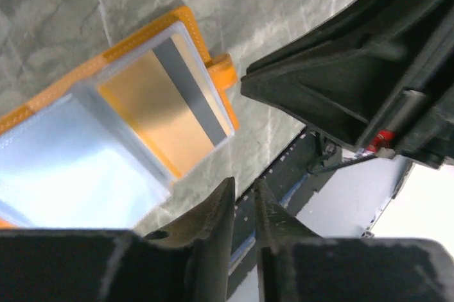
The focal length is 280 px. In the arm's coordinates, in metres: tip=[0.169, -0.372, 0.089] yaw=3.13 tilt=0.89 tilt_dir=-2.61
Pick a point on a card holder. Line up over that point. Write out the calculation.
Card holder: at (90, 151)
Going straight down, the gripper lands at: (178, 145)
Gap right in the image ≈ -0.051 m
Gap up in the image ≈ 0.013 m (as if seen from straight overhead; perspective puts the point's pixel below the landing spot)
Image right, in the arm's axes = (cos(yaw), sin(yaw)) = (cos(3.13), sin(3.13)) = (-1.000, 0.012)
Image up, in the arm's axes = (-sin(yaw), cos(yaw)) = (-0.012, -1.000)
Move = gap right * image right + gap up * image up = -0.051 * (-1.000, 0.012) + 0.013 * (-0.012, -1.000) = (0.051, -0.014) m
Target = tip + move = (0.169, -0.372) + (0.051, -0.014) = (0.220, -0.386) m
Distance to move = sqrt(0.051^2 + (-0.014)^2) = 0.053 m
Lined up before the move (within 0.02 m)? 0.053 >= 0.02, so no
